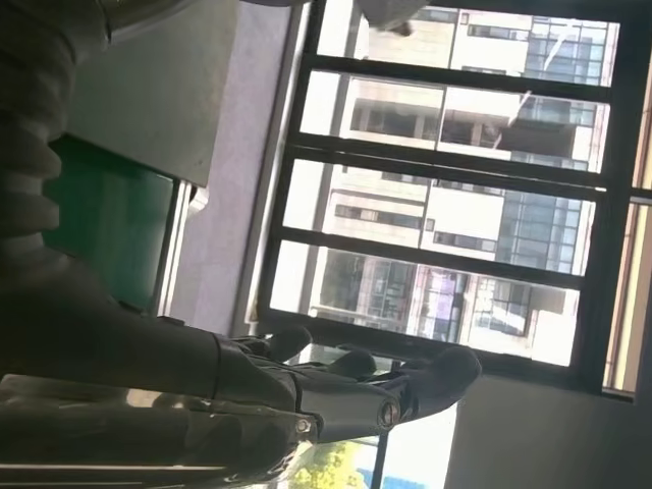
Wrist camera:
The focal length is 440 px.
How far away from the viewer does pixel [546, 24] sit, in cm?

247.0

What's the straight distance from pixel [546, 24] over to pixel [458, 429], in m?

2.386

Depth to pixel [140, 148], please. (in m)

0.592

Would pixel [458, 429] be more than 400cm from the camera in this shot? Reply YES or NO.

NO

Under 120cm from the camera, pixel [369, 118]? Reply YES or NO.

NO

